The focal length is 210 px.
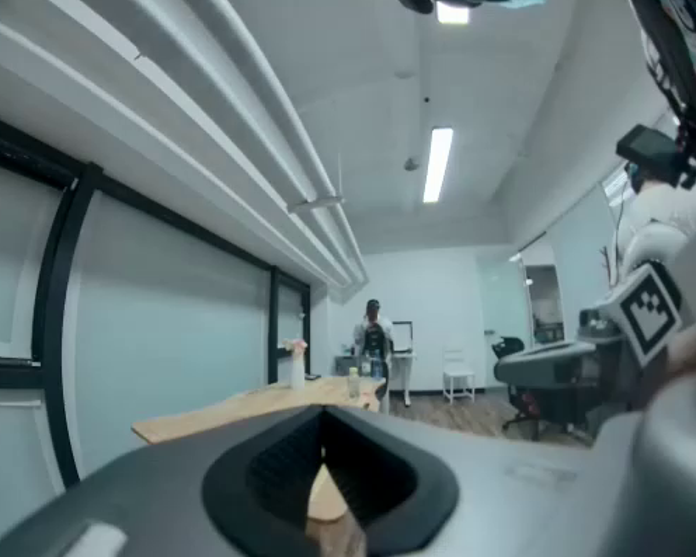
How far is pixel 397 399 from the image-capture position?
3.291m

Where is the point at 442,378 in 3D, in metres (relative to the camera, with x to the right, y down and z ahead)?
(1.676, 1.675, 3.309)

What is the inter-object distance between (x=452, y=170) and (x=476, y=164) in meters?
0.382

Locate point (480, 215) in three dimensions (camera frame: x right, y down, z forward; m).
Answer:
(2.624, -1.275, 3.891)

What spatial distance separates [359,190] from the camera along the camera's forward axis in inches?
141.18

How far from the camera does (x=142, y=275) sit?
2.808ft

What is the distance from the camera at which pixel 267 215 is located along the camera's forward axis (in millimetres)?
1634

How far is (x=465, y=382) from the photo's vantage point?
10.515 ft

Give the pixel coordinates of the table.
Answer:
[247, 408]

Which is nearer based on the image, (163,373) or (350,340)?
(163,373)

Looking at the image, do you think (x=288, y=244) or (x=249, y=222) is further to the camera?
(x=288, y=244)

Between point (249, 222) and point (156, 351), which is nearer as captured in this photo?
point (156, 351)

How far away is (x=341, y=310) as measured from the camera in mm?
4004

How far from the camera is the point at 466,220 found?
393.5 centimetres

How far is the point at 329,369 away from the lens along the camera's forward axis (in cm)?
280.3

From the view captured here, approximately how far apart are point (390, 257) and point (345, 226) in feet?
7.528

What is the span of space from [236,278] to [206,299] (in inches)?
15.44

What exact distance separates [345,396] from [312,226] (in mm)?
1433
